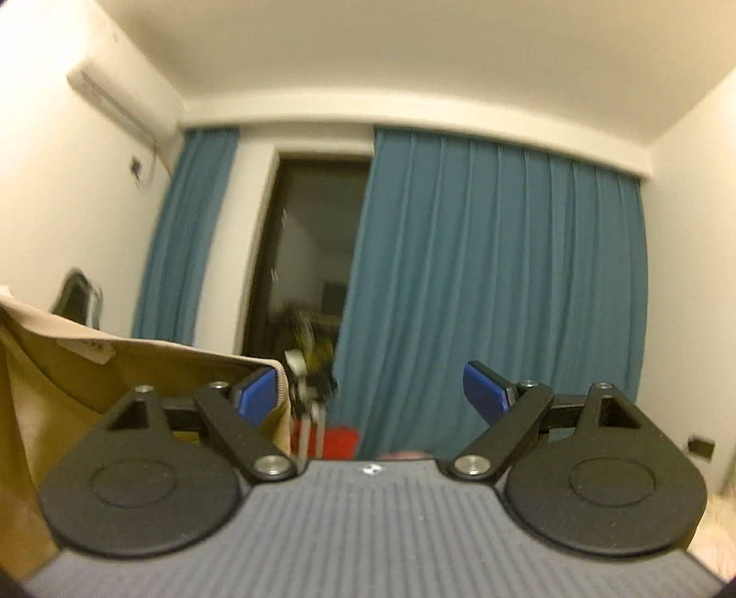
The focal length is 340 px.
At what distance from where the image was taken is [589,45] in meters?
1.056

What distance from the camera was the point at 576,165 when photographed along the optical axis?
5.438 ft

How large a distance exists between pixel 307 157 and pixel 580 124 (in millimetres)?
1725

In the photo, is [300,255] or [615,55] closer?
[615,55]

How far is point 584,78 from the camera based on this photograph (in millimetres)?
1278

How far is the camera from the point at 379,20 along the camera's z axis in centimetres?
122.0

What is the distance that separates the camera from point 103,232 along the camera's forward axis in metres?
1.462

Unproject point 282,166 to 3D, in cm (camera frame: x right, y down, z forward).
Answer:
(-59.4, -79.9, 206.4)

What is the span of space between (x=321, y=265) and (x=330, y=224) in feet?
0.817

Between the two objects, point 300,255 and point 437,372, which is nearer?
point 437,372

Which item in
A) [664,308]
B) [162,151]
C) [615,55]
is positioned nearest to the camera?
[615,55]

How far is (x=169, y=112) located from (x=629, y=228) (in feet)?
9.343

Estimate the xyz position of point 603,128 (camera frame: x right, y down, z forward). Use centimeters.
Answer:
(141.0, -99.5, 159.3)

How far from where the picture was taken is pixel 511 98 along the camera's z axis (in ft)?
5.252

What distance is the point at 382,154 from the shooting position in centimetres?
176.9

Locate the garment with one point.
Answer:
(152,364)

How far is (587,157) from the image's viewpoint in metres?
1.631

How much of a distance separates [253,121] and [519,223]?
5.369ft

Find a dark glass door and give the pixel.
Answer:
[313, 258]
